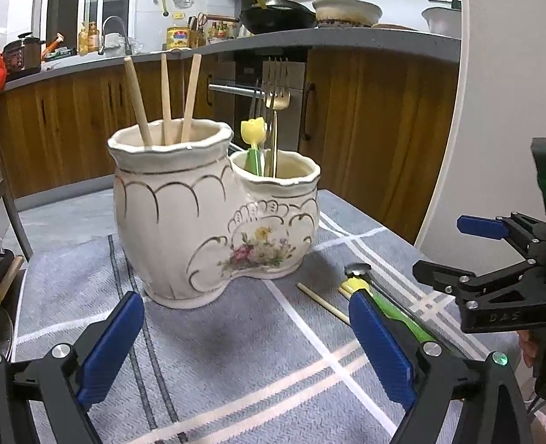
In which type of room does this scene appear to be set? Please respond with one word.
Kitchen
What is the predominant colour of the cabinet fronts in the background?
The cabinet fronts are predominantly brown.
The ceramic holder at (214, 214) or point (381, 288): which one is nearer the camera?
The ceramic holder at (214, 214).
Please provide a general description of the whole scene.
A cream-coloured ceramic container with two joined compartments and a floral decoration stands on a grey striped surface, holding several utensils. Further utensils lie on the surface to its right, and black robotic gripper parts are visible along the lower and right edges of the image. Wooden cabinets and a countertop bearing bowls and other kitchen items appear in the background.
